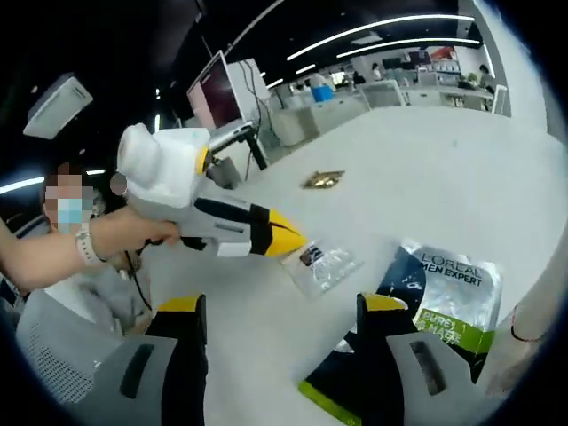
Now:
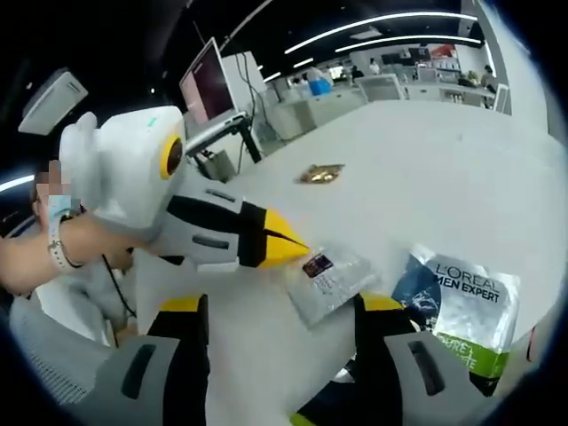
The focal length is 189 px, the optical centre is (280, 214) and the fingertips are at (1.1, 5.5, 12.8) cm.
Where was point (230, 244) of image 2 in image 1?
[244, 230]
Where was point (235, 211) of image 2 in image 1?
[246, 209]
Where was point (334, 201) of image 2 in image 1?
[333, 203]
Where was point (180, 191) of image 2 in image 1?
[201, 195]
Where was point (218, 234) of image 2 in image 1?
[234, 223]
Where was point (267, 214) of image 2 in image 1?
[270, 213]
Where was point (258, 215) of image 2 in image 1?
[264, 213]
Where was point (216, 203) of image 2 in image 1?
[230, 204]
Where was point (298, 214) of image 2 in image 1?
[302, 215]
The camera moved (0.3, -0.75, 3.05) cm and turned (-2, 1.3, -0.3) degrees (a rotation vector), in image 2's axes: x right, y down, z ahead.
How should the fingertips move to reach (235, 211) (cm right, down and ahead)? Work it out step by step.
Match in image 1: (246, 209)
Lens distortion: small
Without the rotation = (246, 209) rotated by (2, -1.3, 0.3) degrees = (242, 202)
Shift in y = 202 − 211 = -9 px, too small to triangulate
Estimated depth ≈ 15.0 cm
Right of the camera = (x − centre x) × depth ÷ focal length = (235 − 280) × 15.0 ÷ 189 = -3.6 cm
Down from the camera = (y − centre y) × depth ÷ focal length = (211 − 214) × 15.0 ÷ 189 = -0.2 cm
From the fingertips = (right, down, depth) − fingertips = (-3.6, -0.2, 15.0) − (1.1, 5.5, 12.8) = (-4.7, -5.7, 2.2) cm
Between the fingers? no
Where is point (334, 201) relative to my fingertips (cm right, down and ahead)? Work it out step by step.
Match in image 1: (333, 203)
Lens distortion: small
Without the rotation = (333, 203) rotated by (2, -1.3, 0.3) degrees = (329, 197)
Shift in x = 329 − 334 = -5 px, too small to triangulate
Estimated depth ≈ 22.5 cm
Right of the camera ≈ 6.6 cm
Down from the camera ≈ -1.6 cm
From the fingertips = (right, down, depth) − fingertips = (6.6, -1.6, 22.5) − (1.1, 5.5, 12.8) = (5.5, -7.1, 9.7) cm
Between the fingers? no
